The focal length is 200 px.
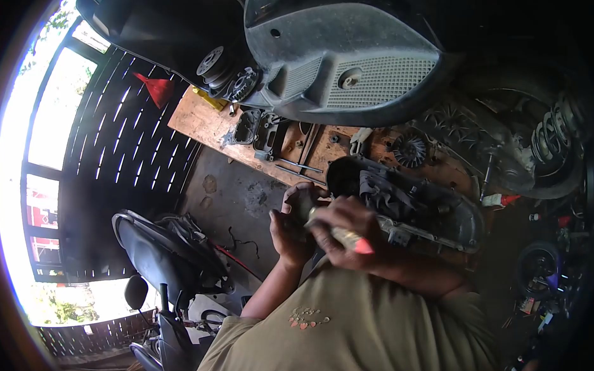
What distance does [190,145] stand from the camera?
170.8 cm

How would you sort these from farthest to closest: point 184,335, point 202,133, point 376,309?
point 202,133
point 184,335
point 376,309

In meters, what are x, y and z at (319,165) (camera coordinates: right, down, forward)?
(0.072, -0.066, 0.630)

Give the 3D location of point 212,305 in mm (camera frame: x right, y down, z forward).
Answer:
(-784, 1102, 1437)

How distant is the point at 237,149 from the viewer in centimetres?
73.2

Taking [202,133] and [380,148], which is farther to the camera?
[202,133]

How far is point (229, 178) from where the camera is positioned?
5.338 feet

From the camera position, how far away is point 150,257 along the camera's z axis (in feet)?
2.747

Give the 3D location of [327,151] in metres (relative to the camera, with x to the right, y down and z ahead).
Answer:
(0.100, -0.110, 0.628)

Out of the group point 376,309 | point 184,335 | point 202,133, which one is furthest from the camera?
point 202,133

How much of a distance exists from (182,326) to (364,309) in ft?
2.204

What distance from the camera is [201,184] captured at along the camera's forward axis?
1.728 meters

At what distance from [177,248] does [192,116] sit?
75.8cm

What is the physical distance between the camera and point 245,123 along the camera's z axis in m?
0.716

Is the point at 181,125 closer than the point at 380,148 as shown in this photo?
No

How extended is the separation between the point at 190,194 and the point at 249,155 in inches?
55.02

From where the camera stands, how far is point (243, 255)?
138.9cm

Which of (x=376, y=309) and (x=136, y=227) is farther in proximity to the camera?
(x=136, y=227)

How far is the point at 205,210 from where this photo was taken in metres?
1.682

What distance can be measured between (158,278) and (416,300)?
1180 mm

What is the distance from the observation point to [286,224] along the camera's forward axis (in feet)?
0.951

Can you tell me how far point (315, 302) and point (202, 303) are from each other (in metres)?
1.834

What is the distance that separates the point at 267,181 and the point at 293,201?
1235 mm
